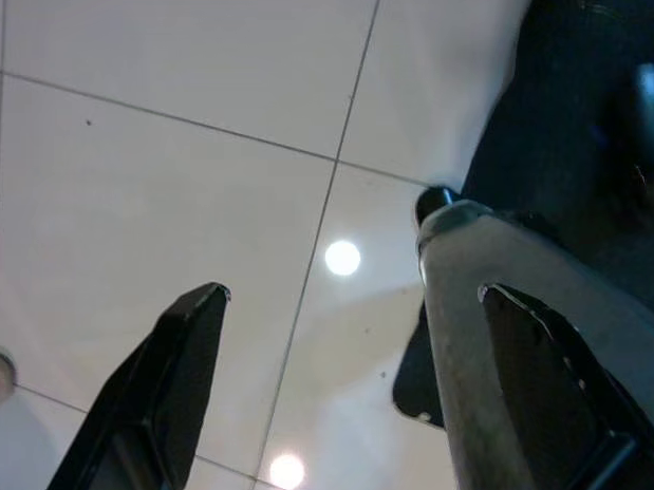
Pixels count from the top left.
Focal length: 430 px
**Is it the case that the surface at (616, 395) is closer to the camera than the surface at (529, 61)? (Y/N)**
Y

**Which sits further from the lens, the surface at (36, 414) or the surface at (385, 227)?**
the surface at (36, 414)

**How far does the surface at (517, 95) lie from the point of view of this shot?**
about 58.1 centimeters

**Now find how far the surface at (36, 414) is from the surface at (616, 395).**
about 105.8 centimeters

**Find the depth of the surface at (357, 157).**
about 64.6 centimeters

